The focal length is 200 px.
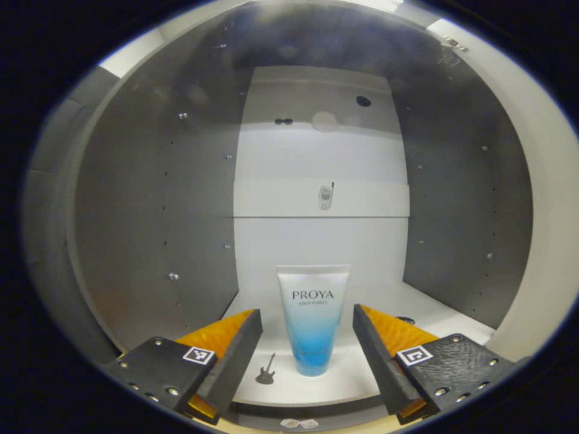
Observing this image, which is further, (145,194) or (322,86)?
(322,86)

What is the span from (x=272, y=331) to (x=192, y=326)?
0.361ft

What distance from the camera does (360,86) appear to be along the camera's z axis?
38.3 centimetres

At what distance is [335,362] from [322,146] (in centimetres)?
41.4

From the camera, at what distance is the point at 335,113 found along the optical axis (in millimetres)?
379

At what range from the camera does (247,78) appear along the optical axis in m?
0.34

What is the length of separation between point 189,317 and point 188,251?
0.08 meters

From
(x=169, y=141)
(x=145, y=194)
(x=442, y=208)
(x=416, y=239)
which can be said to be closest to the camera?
(x=145, y=194)

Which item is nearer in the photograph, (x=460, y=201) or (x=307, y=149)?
(x=460, y=201)

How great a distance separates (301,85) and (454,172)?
414mm

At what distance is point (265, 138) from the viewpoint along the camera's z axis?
0.37m

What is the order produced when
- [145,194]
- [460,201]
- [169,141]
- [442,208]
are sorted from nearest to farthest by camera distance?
[145,194] < [169,141] < [460,201] < [442,208]

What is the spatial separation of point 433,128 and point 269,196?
36.3 cm

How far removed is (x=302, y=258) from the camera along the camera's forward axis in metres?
0.37

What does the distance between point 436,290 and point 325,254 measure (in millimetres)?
239

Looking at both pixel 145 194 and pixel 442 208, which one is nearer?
pixel 145 194

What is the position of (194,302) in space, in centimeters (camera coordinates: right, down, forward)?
(-10.8, 10.7, 17.6)

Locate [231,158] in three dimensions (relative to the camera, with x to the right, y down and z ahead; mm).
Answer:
(-110, -124, 334)

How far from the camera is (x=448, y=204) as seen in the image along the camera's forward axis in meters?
0.24

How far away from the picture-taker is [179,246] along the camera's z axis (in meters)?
0.17

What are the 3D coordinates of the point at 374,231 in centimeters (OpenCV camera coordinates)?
(17.7, 3.5, 37.2)

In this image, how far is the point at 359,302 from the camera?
28.9cm

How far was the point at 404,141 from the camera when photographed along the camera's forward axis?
0.37 m
